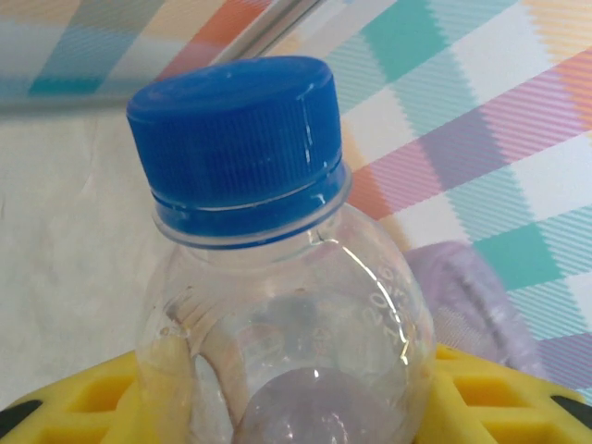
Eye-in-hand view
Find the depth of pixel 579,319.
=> The depth is 0.500 m.
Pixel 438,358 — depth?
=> It's about 0.076 m away.
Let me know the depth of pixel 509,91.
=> That's 0.455 m.
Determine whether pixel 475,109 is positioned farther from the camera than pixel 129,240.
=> yes
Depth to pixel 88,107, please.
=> The depth is 0.445 m.
